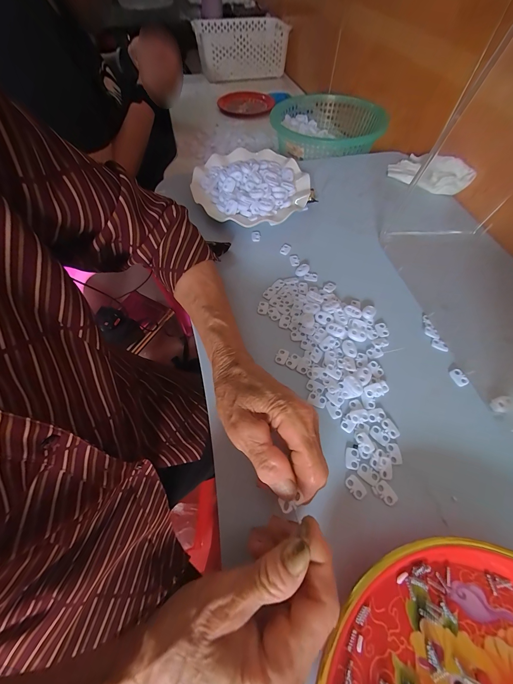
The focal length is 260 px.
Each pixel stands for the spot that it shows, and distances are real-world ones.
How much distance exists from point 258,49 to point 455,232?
1.030 meters

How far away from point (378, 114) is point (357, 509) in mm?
737

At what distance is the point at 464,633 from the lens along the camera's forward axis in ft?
0.580

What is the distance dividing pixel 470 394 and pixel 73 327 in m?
0.399

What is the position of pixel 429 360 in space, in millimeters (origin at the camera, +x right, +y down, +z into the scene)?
(197, 21, 296)

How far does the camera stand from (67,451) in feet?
0.805

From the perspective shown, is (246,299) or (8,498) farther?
(246,299)

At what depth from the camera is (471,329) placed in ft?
0.998

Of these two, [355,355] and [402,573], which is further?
[355,355]

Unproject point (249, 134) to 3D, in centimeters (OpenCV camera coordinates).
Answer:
(-1.9, -54.5, 68.1)

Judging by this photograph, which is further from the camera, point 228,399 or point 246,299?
point 246,299

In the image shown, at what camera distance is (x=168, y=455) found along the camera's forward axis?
375 millimetres

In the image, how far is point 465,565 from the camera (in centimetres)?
19.4

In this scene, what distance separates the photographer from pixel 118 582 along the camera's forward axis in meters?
0.314

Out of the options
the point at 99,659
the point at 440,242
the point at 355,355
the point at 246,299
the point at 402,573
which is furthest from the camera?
the point at 440,242

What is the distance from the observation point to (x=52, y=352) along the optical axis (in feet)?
0.739

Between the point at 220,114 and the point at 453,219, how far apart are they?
74.1 cm

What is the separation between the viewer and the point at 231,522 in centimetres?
21.3

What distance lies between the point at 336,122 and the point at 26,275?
2.697 ft

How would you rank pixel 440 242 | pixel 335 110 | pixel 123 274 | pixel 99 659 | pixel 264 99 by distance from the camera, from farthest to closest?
pixel 123 274
pixel 264 99
pixel 335 110
pixel 440 242
pixel 99 659

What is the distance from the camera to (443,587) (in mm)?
189

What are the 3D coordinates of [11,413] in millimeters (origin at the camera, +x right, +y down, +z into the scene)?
(-177, 52, 187)

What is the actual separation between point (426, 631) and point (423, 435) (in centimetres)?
14.0
